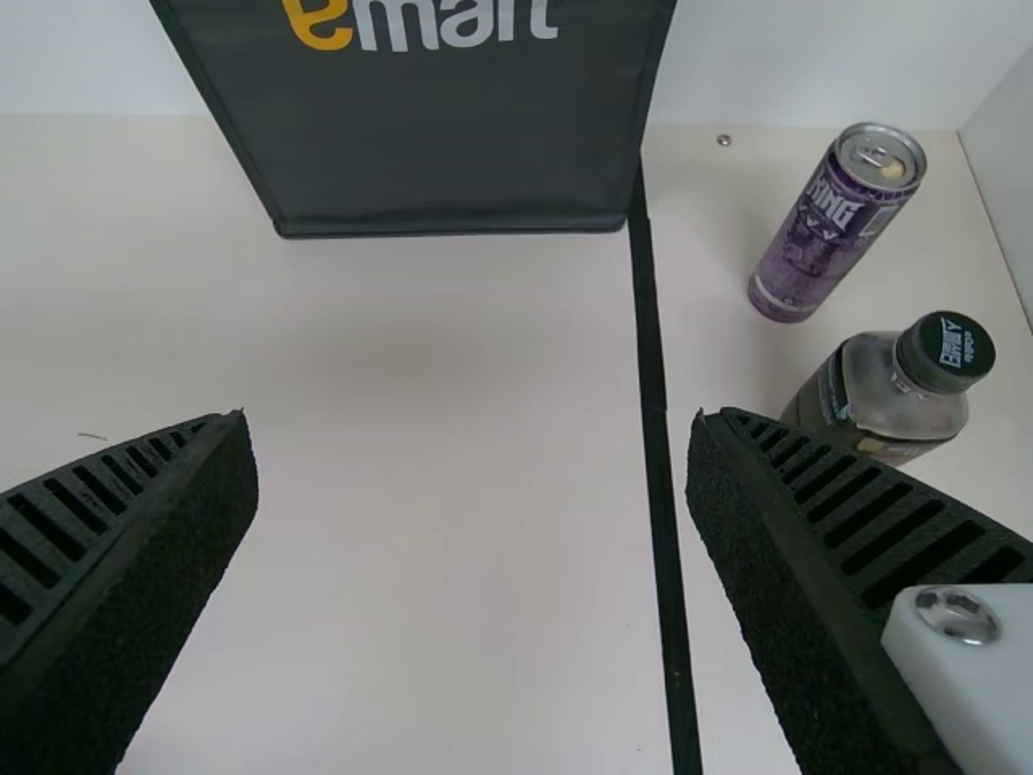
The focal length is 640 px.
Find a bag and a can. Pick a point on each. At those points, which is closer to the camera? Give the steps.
Bag: pixel (375, 117), depth ≈ 41.5 cm
Can: pixel (869, 173), depth ≈ 37.5 cm
Compare the depths: 37.5 < 41.5
Closer to the camera: can
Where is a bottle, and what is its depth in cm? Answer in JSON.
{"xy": [888, 399], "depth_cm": 33.3}
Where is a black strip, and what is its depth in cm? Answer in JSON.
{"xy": [648, 315], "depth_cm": 50.4}
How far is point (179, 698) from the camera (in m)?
0.38
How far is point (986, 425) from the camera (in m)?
0.47
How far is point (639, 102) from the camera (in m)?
0.42
